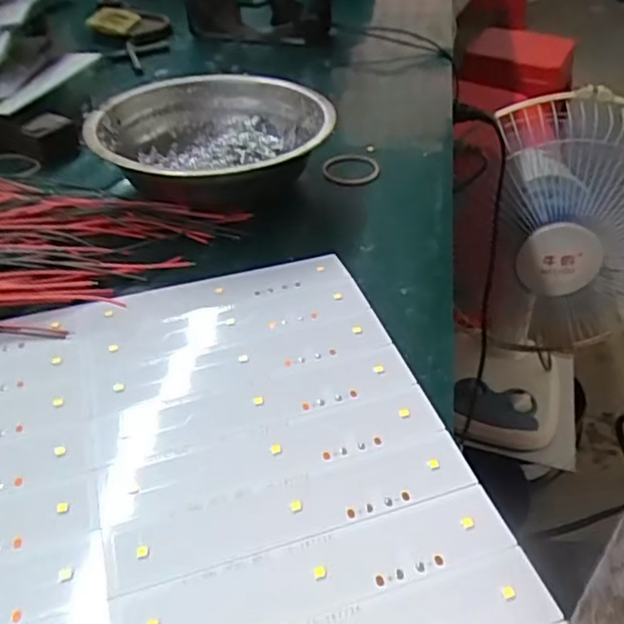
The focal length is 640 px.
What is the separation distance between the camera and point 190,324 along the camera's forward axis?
27.0 cm

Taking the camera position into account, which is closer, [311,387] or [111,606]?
[111,606]

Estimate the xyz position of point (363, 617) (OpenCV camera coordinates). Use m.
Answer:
(0.014, 0.085, 0.177)

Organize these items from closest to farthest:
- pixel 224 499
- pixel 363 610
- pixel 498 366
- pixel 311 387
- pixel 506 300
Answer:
pixel 363 610, pixel 224 499, pixel 311 387, pixel 506 300, pixel 498 366

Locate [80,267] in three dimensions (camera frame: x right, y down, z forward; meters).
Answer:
(-0.106, -0.020, 0.293)

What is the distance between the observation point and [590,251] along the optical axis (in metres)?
0.711

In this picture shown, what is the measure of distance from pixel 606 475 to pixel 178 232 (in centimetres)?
98.1

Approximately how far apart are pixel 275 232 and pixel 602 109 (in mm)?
499

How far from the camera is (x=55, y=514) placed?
0.667 feet

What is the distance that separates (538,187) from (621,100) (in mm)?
147

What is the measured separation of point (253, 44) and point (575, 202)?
17.17 inches

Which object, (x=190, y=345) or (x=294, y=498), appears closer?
(x=294, y=498)

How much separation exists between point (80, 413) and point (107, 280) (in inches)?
3.08

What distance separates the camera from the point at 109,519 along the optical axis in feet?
0.662

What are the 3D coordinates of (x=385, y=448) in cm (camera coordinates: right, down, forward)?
(2.5, 4.7, 22.0)

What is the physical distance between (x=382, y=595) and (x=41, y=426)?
5.25 inches

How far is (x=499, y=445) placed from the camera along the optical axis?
0.889 meters

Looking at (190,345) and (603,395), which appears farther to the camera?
(603,395)

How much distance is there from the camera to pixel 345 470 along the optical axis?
21.4 centimetres

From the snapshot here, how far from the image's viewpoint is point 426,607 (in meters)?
0.179

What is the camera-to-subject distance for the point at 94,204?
0.316 m

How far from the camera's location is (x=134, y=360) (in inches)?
10.05

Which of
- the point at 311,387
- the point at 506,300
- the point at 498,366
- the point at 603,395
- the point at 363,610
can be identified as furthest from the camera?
the point at 603,395
